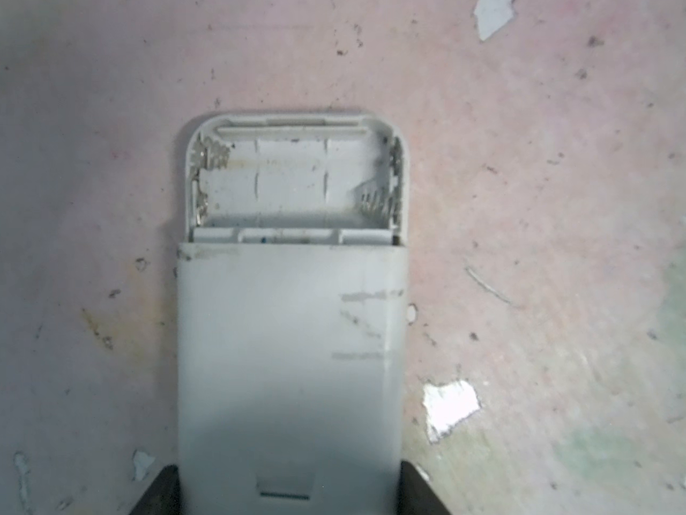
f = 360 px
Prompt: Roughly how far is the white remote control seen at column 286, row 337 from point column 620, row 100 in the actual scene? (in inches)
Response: About 3.9 inches

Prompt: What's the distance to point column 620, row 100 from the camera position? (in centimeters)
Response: About 10.3 centimeters

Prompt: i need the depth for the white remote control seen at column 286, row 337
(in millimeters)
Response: About 82 millimeters

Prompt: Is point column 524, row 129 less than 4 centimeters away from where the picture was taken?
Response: No

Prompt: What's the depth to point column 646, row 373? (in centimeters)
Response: About 10.5 centimeters

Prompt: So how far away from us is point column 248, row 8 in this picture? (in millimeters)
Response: About 94 millimeters

